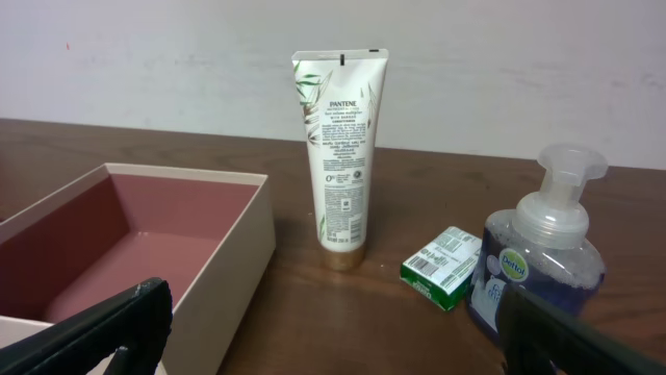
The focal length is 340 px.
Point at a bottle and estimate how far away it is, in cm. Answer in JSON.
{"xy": [539, 255], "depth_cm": 21.6}
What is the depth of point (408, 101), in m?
0.558
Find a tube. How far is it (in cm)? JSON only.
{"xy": [338, 74], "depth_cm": 26.7}
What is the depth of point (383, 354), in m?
0.267
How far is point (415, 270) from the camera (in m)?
0.310
